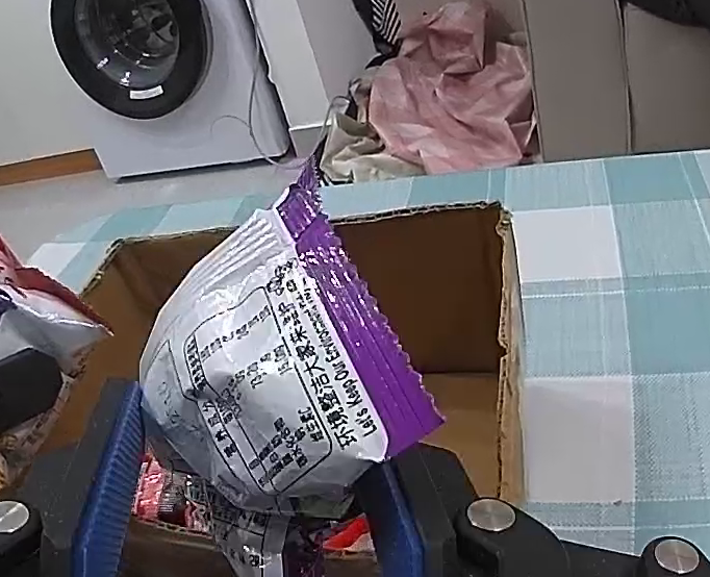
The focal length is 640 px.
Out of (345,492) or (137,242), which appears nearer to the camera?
(345,492)

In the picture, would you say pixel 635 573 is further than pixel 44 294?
No

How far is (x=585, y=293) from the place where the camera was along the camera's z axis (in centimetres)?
33.5

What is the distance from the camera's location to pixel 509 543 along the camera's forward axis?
7.8 centimetres

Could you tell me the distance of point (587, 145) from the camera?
4.388ft

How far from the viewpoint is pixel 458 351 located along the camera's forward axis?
0.958 ft

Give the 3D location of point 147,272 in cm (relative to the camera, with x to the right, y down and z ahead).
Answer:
(-10.1, -0.7, 30.0)

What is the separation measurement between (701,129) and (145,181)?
1.62 m

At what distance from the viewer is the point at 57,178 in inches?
83.99

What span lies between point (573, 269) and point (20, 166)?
7.489 ft

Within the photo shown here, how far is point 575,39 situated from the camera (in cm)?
120.5

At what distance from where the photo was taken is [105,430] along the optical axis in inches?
3.76

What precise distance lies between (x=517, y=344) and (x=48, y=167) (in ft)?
7.46

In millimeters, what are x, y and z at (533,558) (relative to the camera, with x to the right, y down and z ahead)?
(24, 35, 75)

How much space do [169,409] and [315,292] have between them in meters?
0.03

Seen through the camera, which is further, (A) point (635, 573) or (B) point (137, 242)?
(B) point (137, 242)

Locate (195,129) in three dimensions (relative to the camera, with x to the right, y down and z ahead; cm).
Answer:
(-47.5, -47.8, 184.1)

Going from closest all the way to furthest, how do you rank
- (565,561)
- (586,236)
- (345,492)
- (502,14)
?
(565,561) → (345,492) → (586,236) → (502,14)

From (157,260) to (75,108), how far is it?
186.2 centimetres

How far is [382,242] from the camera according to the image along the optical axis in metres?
0.26

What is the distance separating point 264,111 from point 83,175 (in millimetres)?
783

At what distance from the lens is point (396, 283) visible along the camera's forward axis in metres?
0.27

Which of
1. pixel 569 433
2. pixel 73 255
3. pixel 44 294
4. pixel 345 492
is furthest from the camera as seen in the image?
pixel 73 255
